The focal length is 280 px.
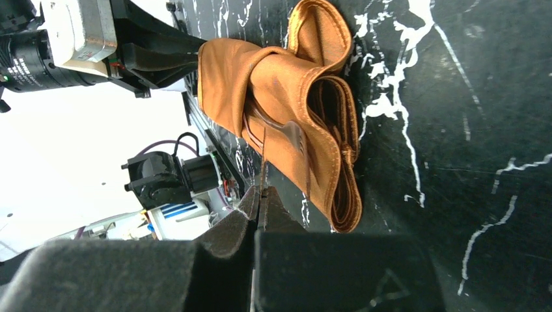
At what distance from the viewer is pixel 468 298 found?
0.114 metres

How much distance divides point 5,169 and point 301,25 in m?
0.751

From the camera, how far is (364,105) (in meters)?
0.139

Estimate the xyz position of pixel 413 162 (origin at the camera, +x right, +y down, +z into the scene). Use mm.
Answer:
(59, 2, 121)

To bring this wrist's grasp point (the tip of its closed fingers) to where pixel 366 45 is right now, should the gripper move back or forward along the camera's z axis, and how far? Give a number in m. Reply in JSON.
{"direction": "back", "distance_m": 0.022}

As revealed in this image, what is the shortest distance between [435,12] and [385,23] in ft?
0.073

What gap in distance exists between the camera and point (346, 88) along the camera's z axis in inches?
5.27

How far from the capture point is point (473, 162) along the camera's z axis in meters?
0.097

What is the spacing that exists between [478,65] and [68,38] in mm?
242

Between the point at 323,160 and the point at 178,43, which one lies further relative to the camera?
the point at 178,43

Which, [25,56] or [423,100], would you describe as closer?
[423,100]

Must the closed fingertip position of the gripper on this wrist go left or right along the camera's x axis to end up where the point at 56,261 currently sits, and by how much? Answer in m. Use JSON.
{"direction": "left", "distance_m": 0.017}

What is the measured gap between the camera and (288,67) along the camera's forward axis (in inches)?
5.78

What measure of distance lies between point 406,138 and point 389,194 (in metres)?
0.032

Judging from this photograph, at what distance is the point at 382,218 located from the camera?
150mm

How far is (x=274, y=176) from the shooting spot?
28.3 centimetres

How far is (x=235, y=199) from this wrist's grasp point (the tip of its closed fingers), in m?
0.321

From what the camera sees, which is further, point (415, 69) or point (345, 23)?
point (345, 23)

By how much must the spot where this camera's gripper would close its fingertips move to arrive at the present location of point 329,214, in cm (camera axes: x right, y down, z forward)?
(3.7, 1.3, 0.9)

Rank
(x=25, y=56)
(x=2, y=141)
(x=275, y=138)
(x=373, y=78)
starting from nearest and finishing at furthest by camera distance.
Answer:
(x=373, y=78) → (x=275, y=138) → (x=25, y=56) → (x=2, y=141)

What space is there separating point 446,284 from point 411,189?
0.044 m

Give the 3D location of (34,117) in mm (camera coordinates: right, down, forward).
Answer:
(-500, -86, 575)

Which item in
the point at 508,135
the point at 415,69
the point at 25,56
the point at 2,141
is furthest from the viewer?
the point at 2,141

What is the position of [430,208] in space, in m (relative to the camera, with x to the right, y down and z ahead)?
(0.066, 0.021, 0.120)

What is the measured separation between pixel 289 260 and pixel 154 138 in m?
0.756

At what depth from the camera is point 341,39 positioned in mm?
135

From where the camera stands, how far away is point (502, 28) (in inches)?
3.14
